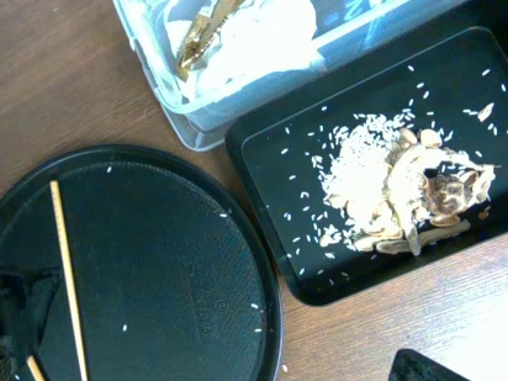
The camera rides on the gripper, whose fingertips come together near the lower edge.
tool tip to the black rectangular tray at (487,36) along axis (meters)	0.330
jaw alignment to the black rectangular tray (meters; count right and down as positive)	0.263, -0.074
